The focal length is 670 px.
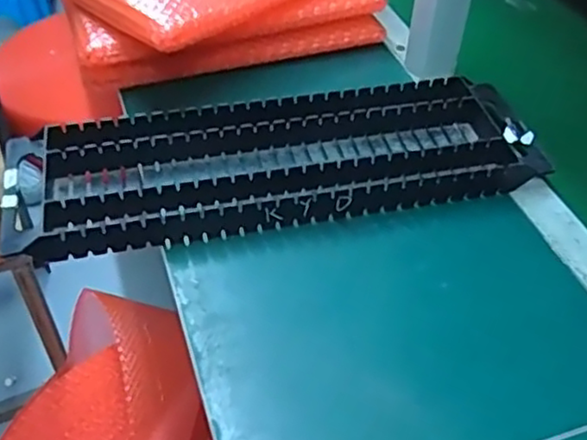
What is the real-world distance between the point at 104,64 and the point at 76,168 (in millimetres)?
125

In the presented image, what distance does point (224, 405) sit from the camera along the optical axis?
17.52 inches

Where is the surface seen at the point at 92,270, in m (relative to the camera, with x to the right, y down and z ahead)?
(-0.438, 0.110, 1.464)

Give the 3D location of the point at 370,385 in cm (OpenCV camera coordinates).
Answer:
(5.4, 11.6, 47.4)

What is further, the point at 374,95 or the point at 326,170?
the point at 374,95

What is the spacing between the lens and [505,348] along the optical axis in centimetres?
50.1

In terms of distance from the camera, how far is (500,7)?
0.87 m

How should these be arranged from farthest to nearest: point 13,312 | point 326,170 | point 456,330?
1. point 13,312
2. point 326,170
3. point 456,330

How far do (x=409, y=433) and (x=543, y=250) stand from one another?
20.1 centimetres

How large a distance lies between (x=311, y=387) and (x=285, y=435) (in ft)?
0.14

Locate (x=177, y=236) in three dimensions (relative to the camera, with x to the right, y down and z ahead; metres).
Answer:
(-0.095, 0.014, 0.547)

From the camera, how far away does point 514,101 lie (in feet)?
2.89

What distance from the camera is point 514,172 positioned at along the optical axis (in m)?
0.57

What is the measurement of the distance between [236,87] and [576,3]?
630mm

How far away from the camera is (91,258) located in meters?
1.46

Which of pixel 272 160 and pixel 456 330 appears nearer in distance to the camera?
pixel 456 330

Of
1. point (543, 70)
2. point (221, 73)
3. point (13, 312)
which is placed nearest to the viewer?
point (221, 73)

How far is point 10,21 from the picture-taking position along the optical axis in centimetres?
209.9

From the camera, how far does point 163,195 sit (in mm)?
553

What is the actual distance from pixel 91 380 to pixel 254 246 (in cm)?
65.1

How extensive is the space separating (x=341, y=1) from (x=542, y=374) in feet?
1.43

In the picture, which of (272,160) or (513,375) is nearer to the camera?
(513,375)

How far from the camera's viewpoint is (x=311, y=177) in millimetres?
575
